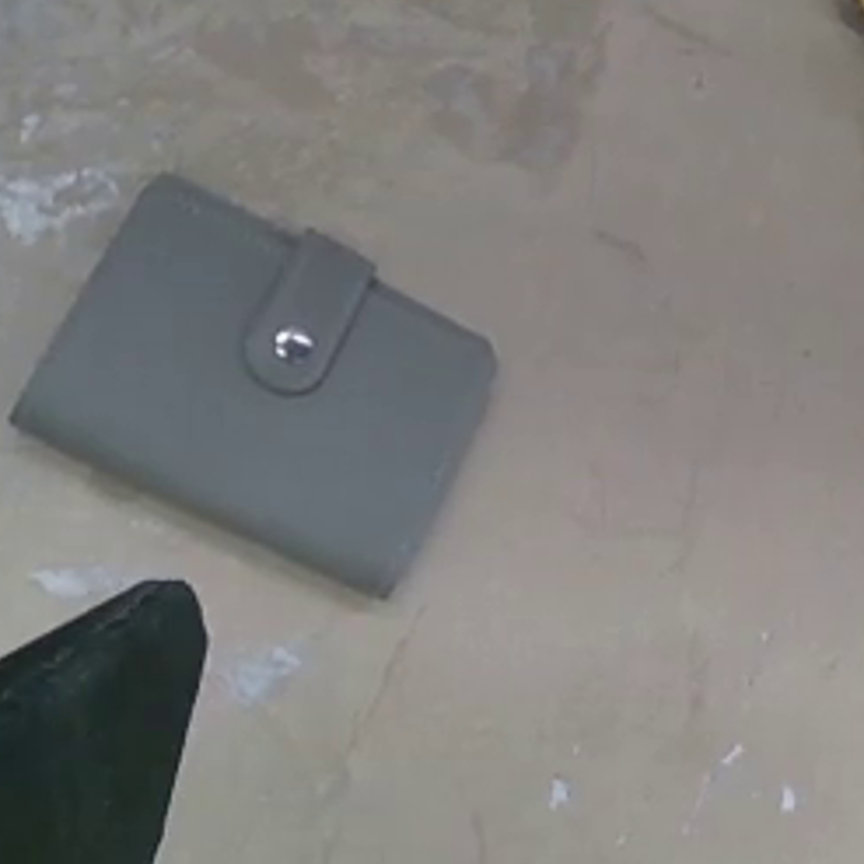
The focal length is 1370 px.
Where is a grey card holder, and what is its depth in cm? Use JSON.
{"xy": [236, 365], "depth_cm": 34.8}
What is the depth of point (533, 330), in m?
0.402
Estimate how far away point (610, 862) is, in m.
0.377
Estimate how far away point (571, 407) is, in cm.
40.1
